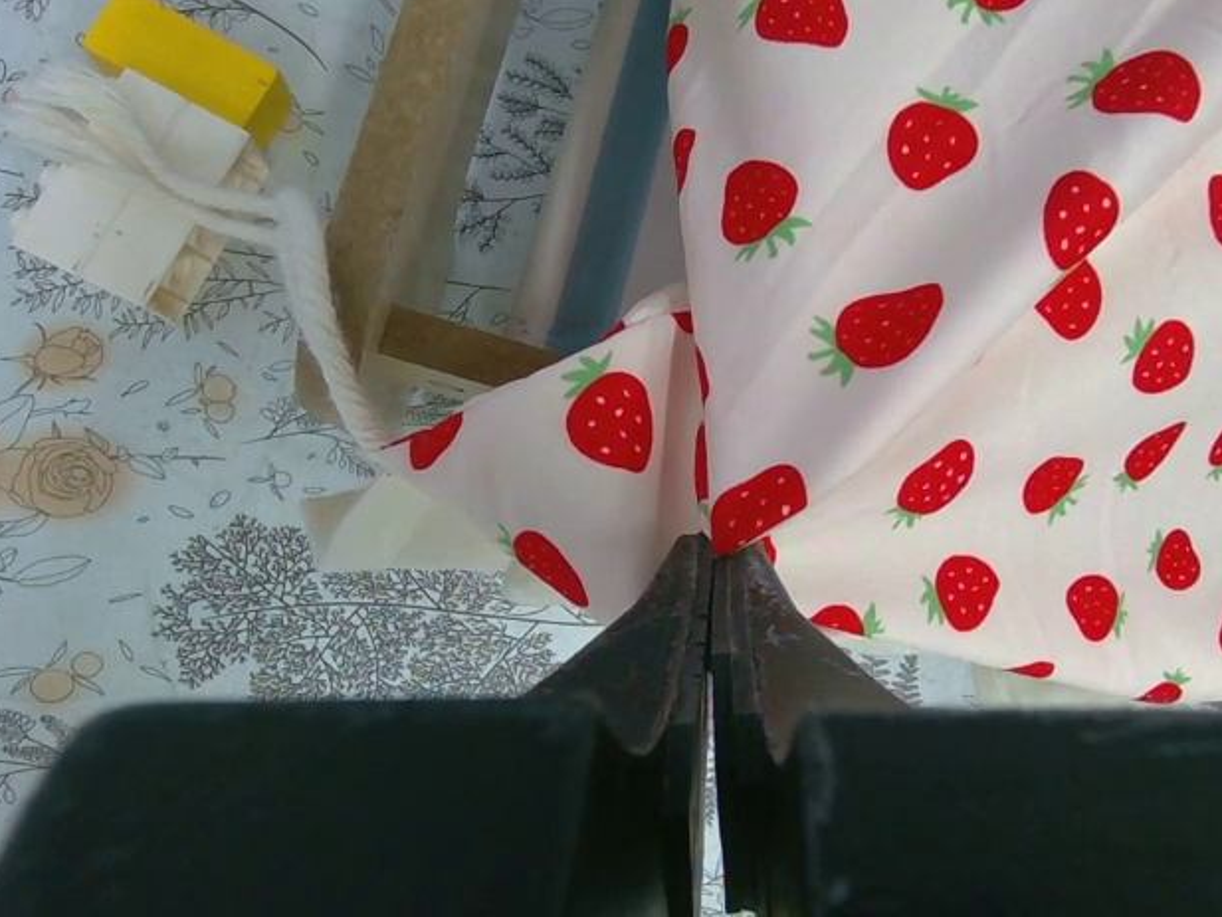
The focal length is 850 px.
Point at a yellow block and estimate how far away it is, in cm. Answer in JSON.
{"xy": [147, 40], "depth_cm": 26.3}
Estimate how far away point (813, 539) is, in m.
0.166
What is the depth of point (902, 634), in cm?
17.7
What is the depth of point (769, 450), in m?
0.143
